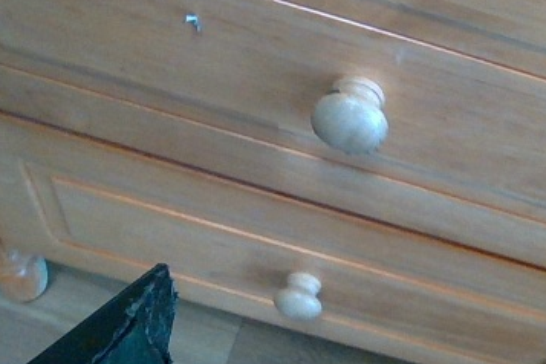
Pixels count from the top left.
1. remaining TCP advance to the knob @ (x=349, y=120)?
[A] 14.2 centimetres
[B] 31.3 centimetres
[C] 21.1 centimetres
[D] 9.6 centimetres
D
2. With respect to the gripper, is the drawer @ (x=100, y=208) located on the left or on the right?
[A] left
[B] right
A
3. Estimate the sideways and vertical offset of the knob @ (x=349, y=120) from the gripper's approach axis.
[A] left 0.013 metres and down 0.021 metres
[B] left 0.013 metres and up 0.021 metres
A
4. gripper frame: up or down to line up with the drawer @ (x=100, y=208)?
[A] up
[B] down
B
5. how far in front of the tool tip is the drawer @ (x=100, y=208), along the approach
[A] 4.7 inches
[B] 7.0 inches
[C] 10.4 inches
B
